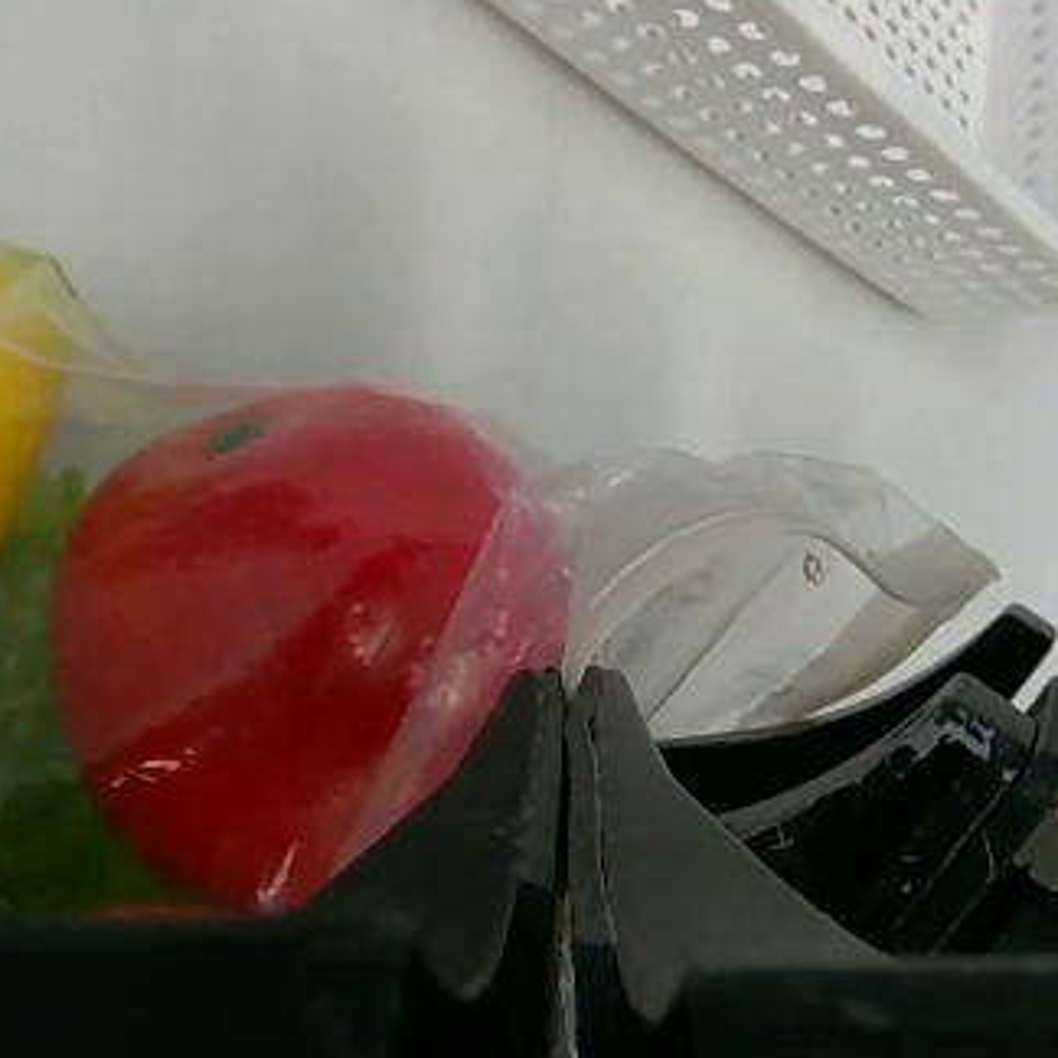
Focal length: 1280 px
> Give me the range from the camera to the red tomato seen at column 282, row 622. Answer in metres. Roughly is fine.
0.18 meters.
